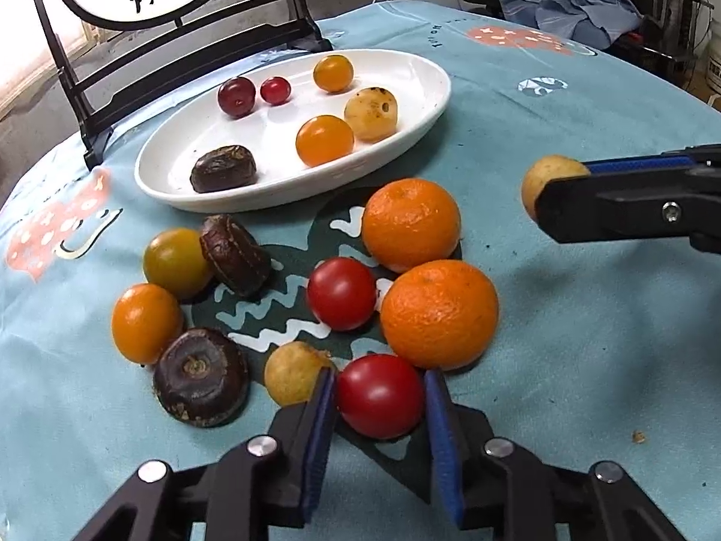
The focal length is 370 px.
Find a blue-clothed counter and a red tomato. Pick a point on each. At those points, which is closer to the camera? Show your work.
Blue-clothed counter: at (588, 323), depth ≈ 14.2 cm
Red tomato: at (379, 394), depth ≈ 11.4 cm
Depths: 11.4 < 14.2
Closer to the camera: red tomato
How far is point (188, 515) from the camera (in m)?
0.061
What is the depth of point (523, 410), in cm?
12.4
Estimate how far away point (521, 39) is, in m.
0.367
